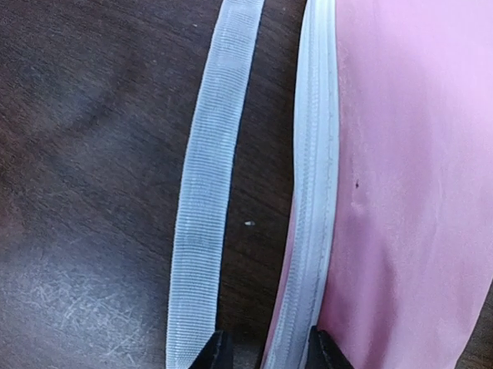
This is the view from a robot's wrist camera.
**Side of the pink cover at (431, 63) with respect to the end effector: left or right?**
right

**To get the tool pointing straight at the white webbing strap at (205, 184), which way do I go and by how much? Report lengths in millimetres. A rough figure will do. Don't use digits.**
left by twenty-five millimetres; up by forty-seven millimetres

**Along the gripper's forward direction, how far do the fingertips have left to the pink cover at (431, 63)? Report lengths in millimetres. A rough figure will do. Don't use digits.**
ninety-three millimetres

**Vertical offset of the pink cover at (431, 63) w.r.t. gripper axis, end-effector frame. Report lengths in millimetres. A rough figure will do. Don't use digits.**
up by one hundred three millimetres

